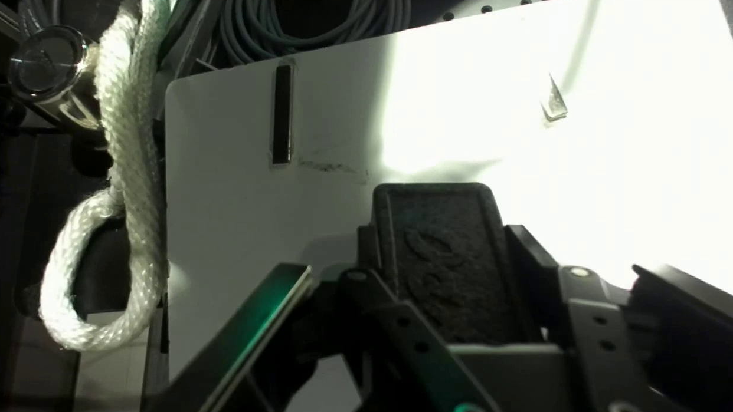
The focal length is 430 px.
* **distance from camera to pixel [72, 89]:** 26.4 centimetres
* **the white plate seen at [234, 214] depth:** 24.2 centimetres
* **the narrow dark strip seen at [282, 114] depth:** 24.6 centimetres
